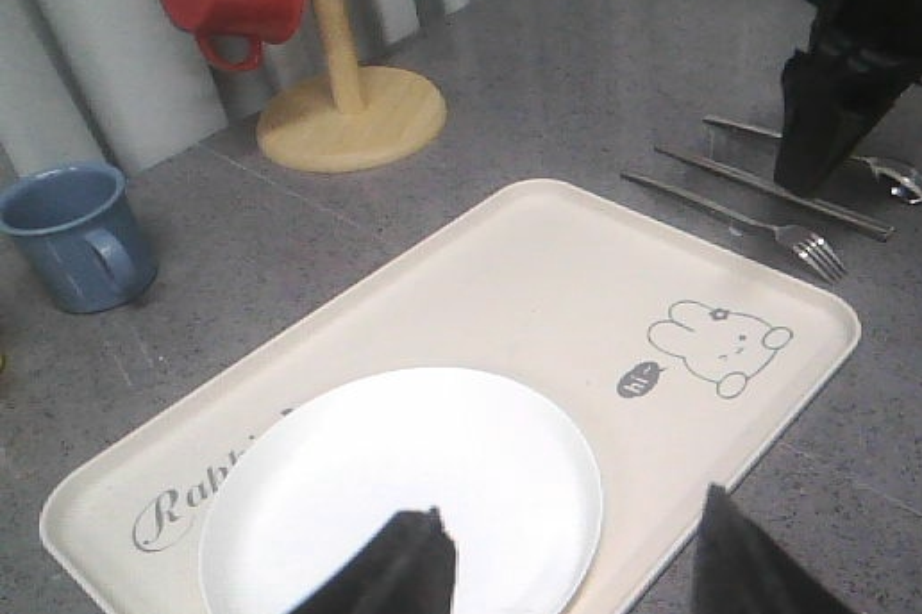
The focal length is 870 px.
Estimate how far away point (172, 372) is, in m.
0.511
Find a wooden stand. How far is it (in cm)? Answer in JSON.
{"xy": [354, 118], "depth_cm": 69.3}
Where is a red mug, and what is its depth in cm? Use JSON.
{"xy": [256, 11], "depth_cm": 58.0}
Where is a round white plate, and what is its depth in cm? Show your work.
Pixel: (467, 443)
Edge pixels: (225, 481), (591, 556)
Apparent span = sqrt((591 - 225)^2 + (556 - 481)^2) = 374 px
True span ≈ 17.9 cm
Depth = focal length * true span / apparent span = 870 * 17.9 / 374 = 41.6 cm
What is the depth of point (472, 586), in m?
0.392
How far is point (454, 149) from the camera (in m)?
0.672
